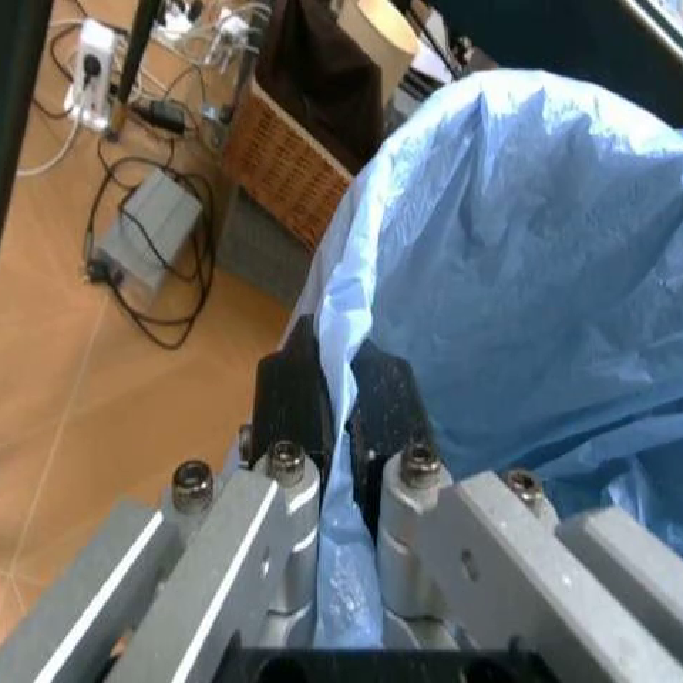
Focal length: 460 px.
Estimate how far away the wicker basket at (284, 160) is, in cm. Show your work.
Real size ~ 18.7 cm
Edge pixels: (251, 195), (310, 135)
Size in the image = sqrt((310 - 251)**2 + (195 - 135)**2) = 84 px
Depth = focal length * real size / size in the image = 460 * 18.7 / 84 = 102.4 cm
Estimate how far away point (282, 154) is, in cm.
101.5
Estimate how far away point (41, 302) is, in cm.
87.4
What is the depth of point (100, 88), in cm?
108.4
